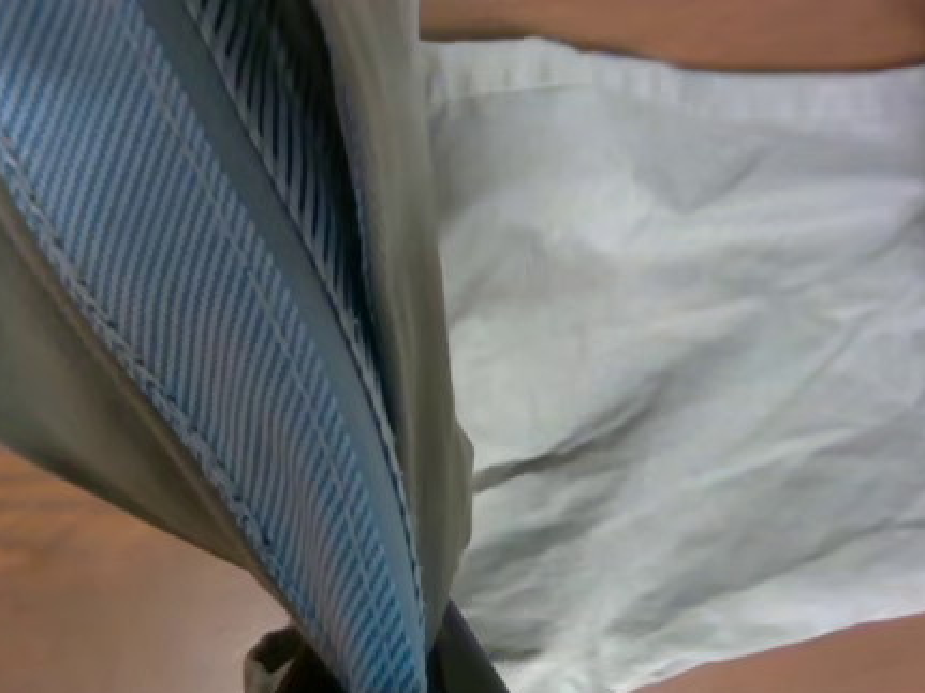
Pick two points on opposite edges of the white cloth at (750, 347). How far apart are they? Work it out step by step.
Real size ≈ 26.6 cm
Edges: (750, 76), (750, 651)
Size in pixels = 651 - 76 = 575 px
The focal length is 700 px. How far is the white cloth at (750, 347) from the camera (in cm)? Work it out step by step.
Depth = focal length * real size / size in pixels = 700 * 26.6 / 575 = 32.4 cm
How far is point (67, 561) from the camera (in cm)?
29.1
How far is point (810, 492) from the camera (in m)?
0.31
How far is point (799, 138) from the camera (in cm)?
32.7
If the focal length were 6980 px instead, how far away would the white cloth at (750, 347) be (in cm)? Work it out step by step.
Depth = focal length * real size / size in pixels = 6980 * 26.6 / 575 = 322.9 cm
